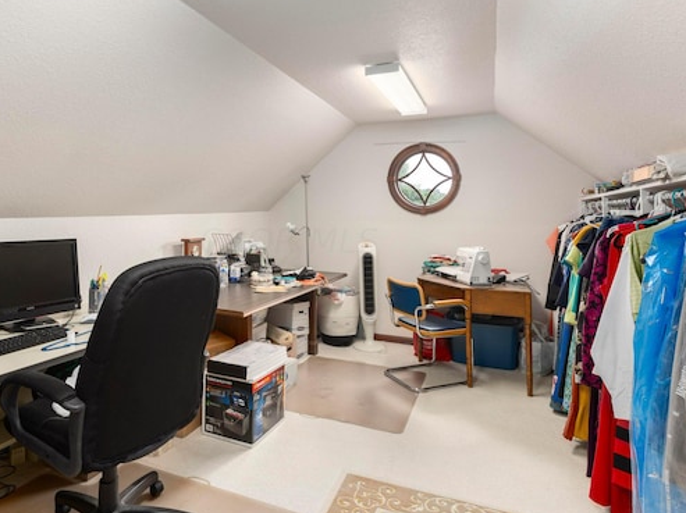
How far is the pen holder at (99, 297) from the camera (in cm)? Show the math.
Edge pixels: (100, 284), (89, 312)
Actual size ≈ 18.8 cm
Apparent size = √((100 - 89)² + (312 - 284)²) = 30 px
Focal length ≈ 430 px
Depth = focal length · actual size / apparent size = 430 · 18.8 / 30 = 269.5 cm
